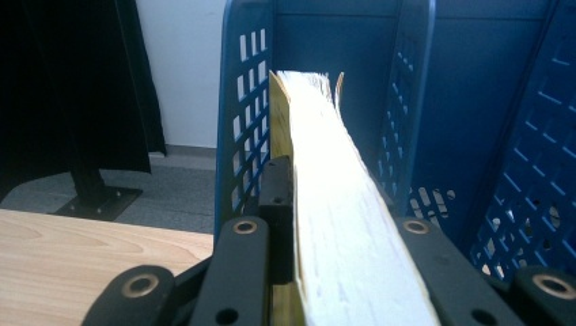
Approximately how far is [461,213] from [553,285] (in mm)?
198

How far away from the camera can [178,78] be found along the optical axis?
165.0 centimetres

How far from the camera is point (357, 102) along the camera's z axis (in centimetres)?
20.7

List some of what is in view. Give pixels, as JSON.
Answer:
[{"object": "book", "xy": [319, 114]}]

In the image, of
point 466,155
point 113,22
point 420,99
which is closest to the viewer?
point 420,99

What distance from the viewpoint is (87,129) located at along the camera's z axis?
1306 millimetres

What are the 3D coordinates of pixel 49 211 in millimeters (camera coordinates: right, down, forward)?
(-1135, 232, 1398)

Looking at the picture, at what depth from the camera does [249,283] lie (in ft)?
0.18

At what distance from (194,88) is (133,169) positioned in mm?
562

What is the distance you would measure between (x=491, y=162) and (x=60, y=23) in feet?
4.69

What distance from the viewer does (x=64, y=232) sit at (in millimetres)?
387

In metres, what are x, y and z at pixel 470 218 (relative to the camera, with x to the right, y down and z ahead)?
(0.144, 0.044, 0.231)

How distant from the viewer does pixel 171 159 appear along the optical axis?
1876mm

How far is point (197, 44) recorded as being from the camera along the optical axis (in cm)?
154.5

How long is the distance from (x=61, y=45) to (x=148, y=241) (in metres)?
1.17

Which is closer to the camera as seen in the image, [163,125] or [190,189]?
[190,189]

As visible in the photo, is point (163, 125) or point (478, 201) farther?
point (163, 125)

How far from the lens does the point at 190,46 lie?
1558 mm
